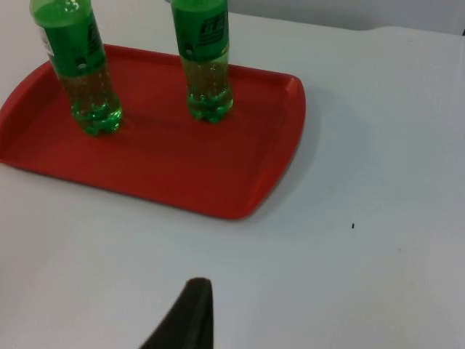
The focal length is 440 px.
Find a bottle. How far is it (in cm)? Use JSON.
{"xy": [70, 34], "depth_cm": 45.8}
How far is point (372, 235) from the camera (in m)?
0.455
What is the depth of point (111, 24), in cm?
75.0
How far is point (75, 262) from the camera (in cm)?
44.9
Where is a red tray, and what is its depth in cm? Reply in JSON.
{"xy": [167, 158], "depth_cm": 53.8}
